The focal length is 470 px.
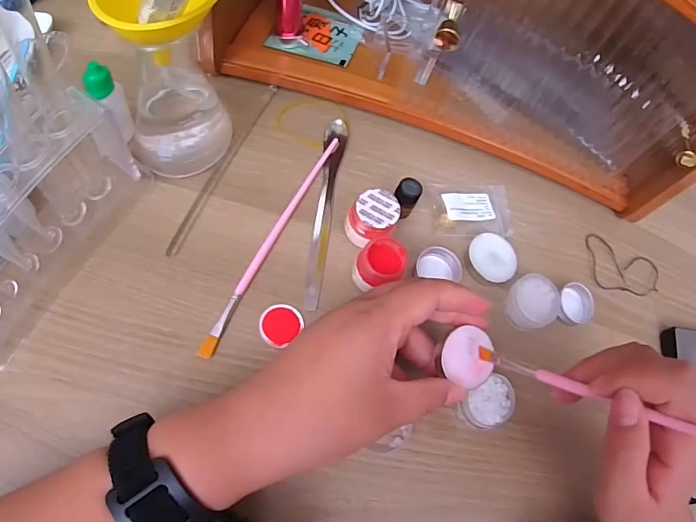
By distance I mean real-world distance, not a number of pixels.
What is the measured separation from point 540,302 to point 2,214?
31.1cm

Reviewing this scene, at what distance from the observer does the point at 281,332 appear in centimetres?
26.0

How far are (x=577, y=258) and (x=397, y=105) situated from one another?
170 millimetres

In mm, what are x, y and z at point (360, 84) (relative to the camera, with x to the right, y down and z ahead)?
(8, -128, 321)

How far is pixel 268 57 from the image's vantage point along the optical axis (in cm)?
32.4

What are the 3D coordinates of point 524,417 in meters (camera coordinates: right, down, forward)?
(0.111, 0.096, 0.265)

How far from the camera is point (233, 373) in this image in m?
0.249

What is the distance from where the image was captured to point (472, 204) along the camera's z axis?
1.031ft

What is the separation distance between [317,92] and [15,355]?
270 millimetres

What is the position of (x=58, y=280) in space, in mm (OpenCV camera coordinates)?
(-178, 7, 248)

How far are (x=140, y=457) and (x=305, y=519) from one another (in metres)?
0.103

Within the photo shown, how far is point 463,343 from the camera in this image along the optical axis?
0.793 feet

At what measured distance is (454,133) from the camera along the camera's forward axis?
0.320m

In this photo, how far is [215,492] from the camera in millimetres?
169

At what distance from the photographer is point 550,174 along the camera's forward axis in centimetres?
32.1

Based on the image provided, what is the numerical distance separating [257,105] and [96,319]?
0.181m

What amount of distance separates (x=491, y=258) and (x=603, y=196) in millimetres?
122

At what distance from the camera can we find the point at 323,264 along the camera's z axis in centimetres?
28.2
